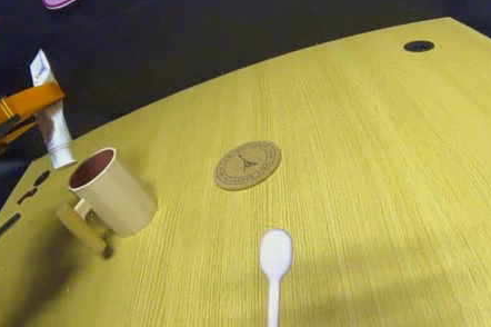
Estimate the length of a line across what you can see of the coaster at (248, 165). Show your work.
Actual size: about 9.2 cm
Opposite edges: (215, 181), (279, 149)
Apparent size = sqrt((279 - 215)^2 + (181 - 149)^2) = 72 px
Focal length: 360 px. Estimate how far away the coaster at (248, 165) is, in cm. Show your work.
Depth = focal length * actual size / apparent size = 360 * 9.2 / 72 = 46.0 cm
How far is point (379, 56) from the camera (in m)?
0.52
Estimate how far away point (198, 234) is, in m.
0.39
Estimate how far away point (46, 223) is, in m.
0.57
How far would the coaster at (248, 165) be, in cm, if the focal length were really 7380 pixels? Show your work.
Depth = focal length * actual size / apparent size = 7380 * 9.2 / 72 = 943.0 cm
